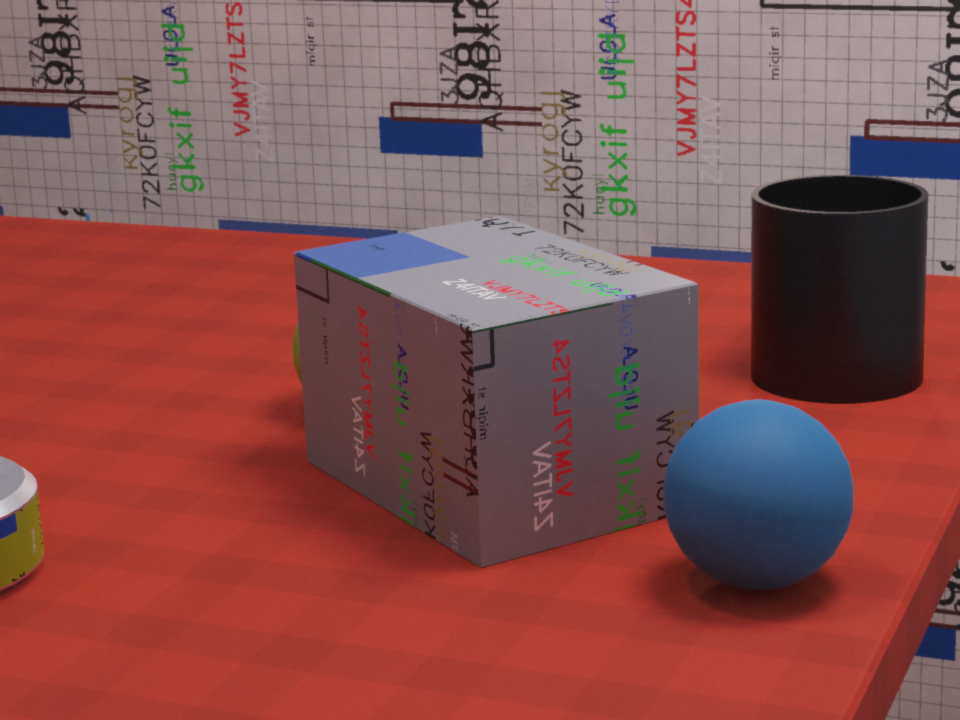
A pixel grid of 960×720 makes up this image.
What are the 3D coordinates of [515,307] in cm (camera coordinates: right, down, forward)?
(1.3, -1.9, 76.1)

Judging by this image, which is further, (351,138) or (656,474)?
(351,138)

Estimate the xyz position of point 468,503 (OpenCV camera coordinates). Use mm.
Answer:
(-4, 53, 763)

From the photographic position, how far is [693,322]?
0.788m

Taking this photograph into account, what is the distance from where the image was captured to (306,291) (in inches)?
33.45

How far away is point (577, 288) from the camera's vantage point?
783mm

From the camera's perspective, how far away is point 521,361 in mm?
751

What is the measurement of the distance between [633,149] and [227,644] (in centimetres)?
76.6

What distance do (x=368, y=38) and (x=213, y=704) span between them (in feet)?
2.832

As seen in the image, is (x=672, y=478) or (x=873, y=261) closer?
(x=672, y=478)

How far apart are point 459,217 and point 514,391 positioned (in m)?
0.732

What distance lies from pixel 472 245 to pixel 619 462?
122 millimetres

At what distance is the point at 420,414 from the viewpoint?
0.783 meters

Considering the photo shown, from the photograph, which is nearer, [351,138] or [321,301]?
[321,301]

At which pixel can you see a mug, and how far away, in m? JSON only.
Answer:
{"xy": [838, 288], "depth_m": 0.913}

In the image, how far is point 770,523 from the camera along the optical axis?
27.60 inches

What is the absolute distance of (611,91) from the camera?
1.405 meters

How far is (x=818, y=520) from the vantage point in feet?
2.316
